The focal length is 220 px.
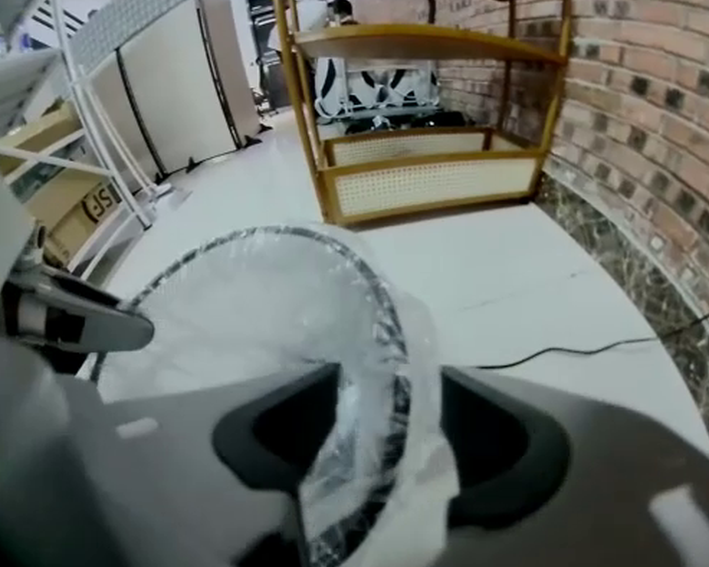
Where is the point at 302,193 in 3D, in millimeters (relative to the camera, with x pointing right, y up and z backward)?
(-205, 340, -793)

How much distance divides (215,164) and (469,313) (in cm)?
194.7

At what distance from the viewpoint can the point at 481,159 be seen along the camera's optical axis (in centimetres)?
42.9

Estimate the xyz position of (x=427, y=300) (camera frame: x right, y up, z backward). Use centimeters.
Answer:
(14.3, -3.4, -41.1)

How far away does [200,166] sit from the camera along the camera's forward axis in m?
1.549

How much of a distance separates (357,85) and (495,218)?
101.9 centimetres

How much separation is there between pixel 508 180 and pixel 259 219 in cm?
80.3

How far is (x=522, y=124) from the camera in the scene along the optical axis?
487 millimetres

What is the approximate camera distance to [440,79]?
86.4 centimetres

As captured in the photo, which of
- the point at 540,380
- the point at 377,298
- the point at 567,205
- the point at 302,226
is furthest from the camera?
the point at 567,205

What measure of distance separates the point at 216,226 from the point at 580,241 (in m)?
1.204

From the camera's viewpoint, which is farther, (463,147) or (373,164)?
(463,147)

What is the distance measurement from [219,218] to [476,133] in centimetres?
104.6

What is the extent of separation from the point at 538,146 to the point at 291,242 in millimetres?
782

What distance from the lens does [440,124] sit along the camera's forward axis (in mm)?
756

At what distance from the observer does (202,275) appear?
0.617 ft

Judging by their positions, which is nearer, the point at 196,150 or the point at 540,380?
the point at 540,380

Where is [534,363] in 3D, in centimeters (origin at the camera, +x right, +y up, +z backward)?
(29.9, -14.4, -28.6)

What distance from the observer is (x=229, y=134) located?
1.416 m

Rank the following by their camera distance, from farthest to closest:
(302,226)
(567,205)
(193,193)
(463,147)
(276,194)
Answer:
(193,193)
(276,194)
(463,147)
(567,205)
(302,226)

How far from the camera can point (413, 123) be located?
31.41 inches

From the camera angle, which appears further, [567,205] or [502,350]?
[567,205]

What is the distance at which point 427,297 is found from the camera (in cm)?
41.5
